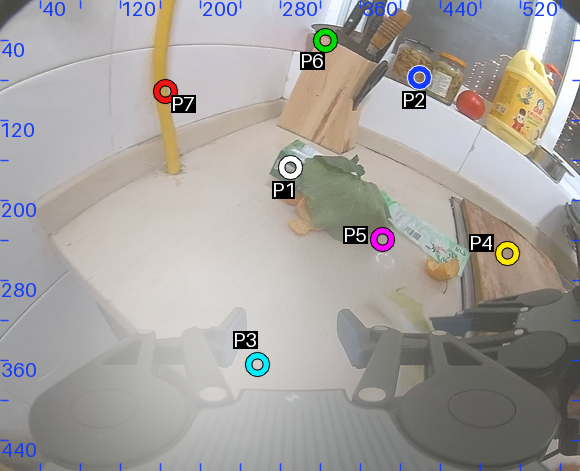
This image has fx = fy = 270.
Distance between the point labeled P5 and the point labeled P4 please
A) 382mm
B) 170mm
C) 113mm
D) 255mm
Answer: D)
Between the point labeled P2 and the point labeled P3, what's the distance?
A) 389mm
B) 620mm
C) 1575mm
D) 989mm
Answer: B)
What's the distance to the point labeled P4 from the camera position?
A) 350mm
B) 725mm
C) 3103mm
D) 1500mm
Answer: A)
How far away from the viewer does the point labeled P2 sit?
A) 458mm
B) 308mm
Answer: A)
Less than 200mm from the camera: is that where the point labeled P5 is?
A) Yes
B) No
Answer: B)
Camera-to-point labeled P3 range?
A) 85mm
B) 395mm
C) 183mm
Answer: C)
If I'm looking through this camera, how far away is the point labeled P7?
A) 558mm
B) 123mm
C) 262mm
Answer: C)
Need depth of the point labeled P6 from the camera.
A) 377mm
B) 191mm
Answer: A)
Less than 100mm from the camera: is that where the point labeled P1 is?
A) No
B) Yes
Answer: A)
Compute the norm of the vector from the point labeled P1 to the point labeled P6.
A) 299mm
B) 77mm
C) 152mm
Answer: A)
